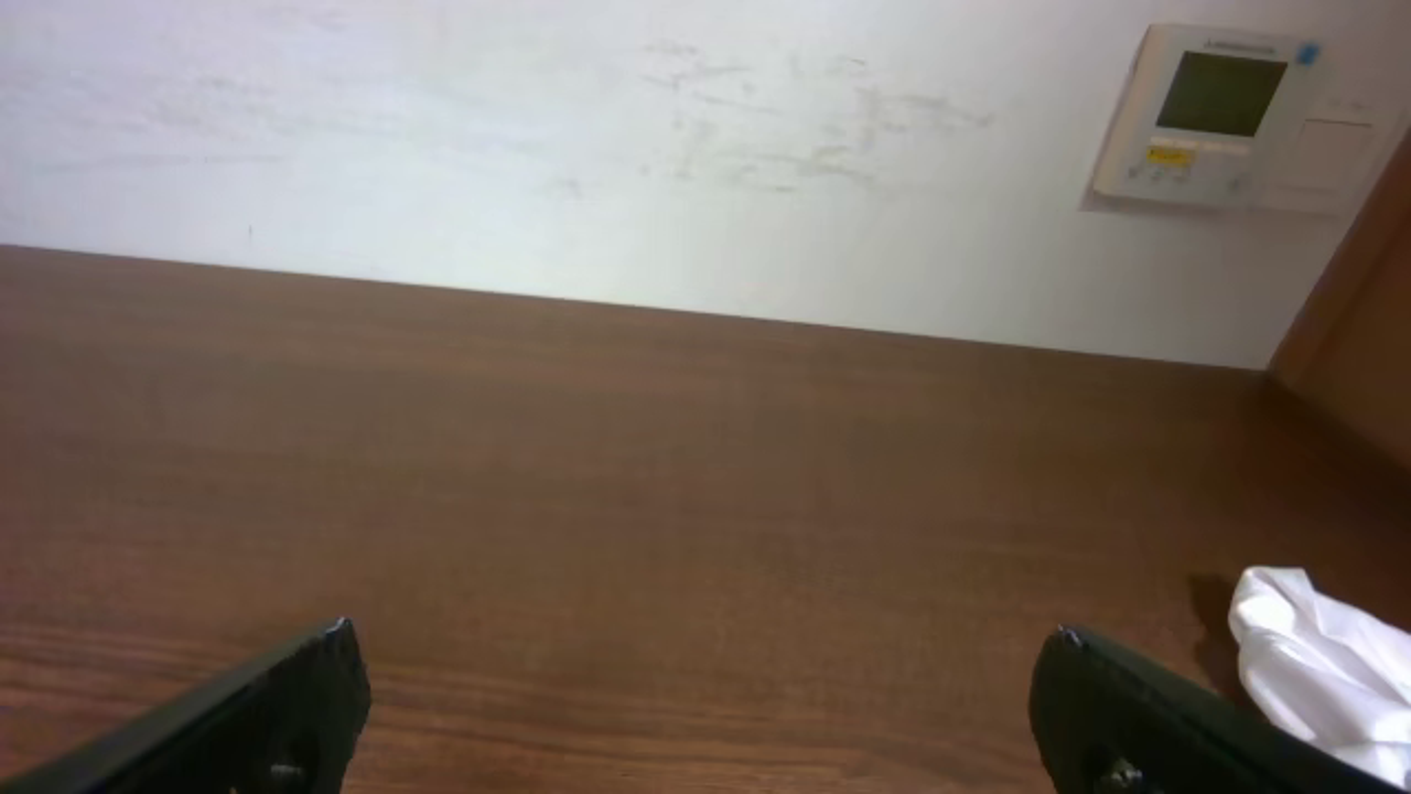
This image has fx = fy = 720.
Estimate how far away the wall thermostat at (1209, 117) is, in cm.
57.3
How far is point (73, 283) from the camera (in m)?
0.544
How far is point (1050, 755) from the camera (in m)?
0.091
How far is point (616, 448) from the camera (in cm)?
43.3
